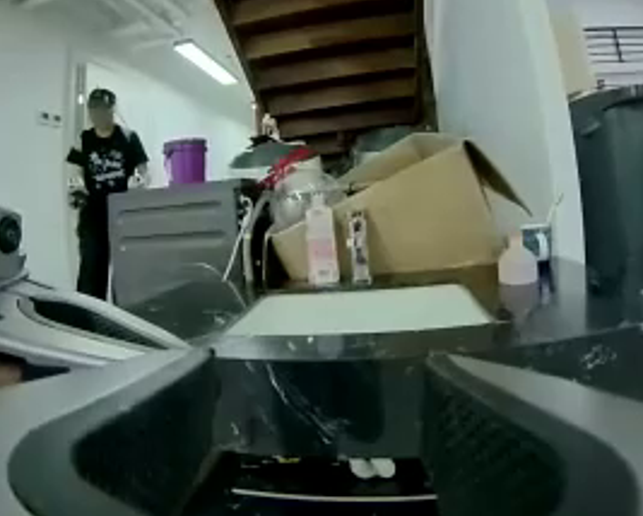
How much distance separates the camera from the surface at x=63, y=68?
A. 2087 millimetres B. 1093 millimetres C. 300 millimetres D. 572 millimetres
A
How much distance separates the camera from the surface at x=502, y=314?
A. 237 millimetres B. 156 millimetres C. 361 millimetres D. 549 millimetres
D
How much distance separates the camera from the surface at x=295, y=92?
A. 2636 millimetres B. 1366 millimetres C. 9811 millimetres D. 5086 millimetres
A
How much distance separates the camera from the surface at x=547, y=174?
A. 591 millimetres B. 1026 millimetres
B
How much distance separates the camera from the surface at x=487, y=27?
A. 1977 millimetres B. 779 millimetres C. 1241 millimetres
C
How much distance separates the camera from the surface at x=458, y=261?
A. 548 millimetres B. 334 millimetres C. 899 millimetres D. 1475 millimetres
C
